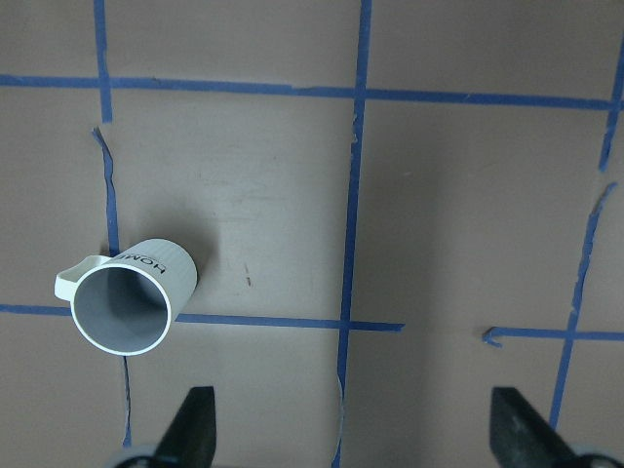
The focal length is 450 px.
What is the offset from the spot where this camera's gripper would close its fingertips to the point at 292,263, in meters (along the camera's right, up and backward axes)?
(-0.035, 0.029, -0.302)

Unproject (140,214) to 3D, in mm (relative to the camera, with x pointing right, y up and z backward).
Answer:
(-173, 22, -452)

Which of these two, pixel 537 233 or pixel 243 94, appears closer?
pixel 243 94

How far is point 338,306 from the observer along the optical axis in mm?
473

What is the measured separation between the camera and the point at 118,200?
0.45 m

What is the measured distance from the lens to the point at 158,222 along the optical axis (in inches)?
17.87

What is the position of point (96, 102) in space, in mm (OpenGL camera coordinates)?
(-206, 125, -425)

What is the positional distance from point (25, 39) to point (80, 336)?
298 millimetres

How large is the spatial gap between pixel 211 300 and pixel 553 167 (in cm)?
36.6

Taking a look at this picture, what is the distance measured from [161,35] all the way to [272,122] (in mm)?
125

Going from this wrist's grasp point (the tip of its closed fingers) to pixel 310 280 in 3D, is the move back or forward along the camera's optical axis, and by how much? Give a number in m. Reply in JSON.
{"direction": "forward", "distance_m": 0.306}

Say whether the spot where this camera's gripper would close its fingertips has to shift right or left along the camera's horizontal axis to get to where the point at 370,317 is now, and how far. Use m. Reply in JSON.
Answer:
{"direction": "right", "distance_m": 0.047}

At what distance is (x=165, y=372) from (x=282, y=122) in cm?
29.8

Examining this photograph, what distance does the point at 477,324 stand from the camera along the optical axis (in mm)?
476

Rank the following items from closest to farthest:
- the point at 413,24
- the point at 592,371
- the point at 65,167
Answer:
the point at 413,24 < the point at 65,167 < the point at 592,371

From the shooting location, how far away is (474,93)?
419 mm

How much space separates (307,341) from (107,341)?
19.6cm

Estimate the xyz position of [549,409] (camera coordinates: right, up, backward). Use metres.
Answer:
(0.261, -0.193, -0.500)

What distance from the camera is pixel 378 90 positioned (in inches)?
16.53

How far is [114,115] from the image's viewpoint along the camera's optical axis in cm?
42.8

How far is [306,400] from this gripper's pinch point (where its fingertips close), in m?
0.36

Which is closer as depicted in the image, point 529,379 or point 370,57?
point 370,57

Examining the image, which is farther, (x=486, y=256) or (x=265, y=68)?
(x=486, y=256)

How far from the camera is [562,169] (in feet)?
1.43

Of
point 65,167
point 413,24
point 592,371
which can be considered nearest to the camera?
point 413,24

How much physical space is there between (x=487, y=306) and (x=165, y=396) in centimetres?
36.2

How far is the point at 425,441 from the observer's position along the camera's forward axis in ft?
1.68
